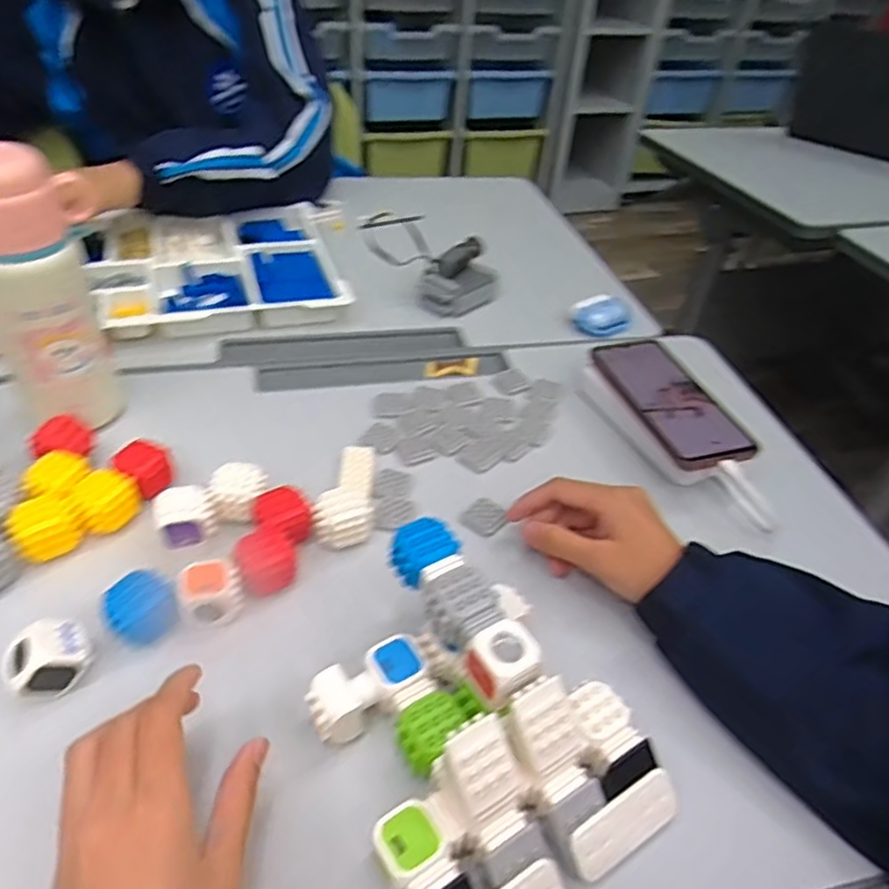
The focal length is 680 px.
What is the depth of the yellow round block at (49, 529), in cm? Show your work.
Opposite edges: (11, 542), (76, 514)
Physical size across the line of sight ~ 4.8 cm
Size in pixels = sqrt((76 - 11)**2 + (542 - 514)**2) = 71 px
Distance from the camera = focal length * physical size / size in pixels = 680 * 4.8 / 71 = 46.0 cm
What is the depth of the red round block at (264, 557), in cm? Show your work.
Opposite edges: (265, 526), (265, 597)
Physical size across the line of sight ~ 4.7 cm
Size in pixels = 597 - 526 = 71 px
Distance from the camera = focal length * physical size / size in pixels = 680 * 4.7 / 71 = 45.0 cm
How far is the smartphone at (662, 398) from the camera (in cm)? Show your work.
Opposite edges: (604, 345), (718, 464)
Physical size across the line of sight ~ 14.2 cm
Size in pixels = sqrt((718 - 604)**2 + (464 - 345)**2) = 165 px
Distance from the camera = focal length * physical size / size in pixels = 680 * 14.2 / 165 = 58.5 cm
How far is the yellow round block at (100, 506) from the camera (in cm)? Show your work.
Opposite edges: (79, 519), (136, 484)
Physical size across the line of sight ~ 4.7 cm
Size in pixels = sqrt((136 - 79)**2 + (519 - 484)**2) = 67 px
Distance from the camera = focal length * physical size / size in pixels = 680 * 4.7 / 67 = 47.7 cm
